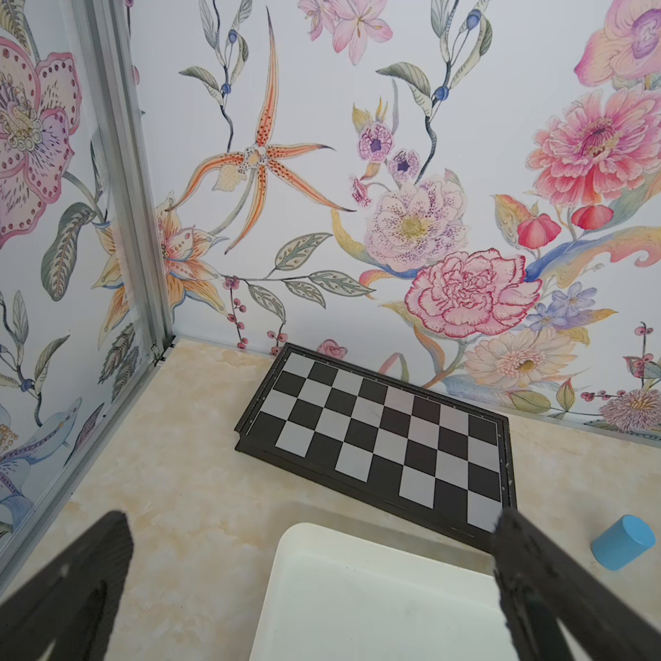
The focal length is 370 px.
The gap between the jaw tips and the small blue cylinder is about 17.5 inches.
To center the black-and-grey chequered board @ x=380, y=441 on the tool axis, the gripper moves 3.1 inches right and 8.9 inches down.
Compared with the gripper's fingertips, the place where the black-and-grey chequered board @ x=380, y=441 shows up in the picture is higher.
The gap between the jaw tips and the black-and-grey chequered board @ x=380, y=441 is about 14.1 inches.
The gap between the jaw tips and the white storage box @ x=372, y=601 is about 12.6 inches.
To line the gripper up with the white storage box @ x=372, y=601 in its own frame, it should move 2.1 inches right and 11.2 inches down.
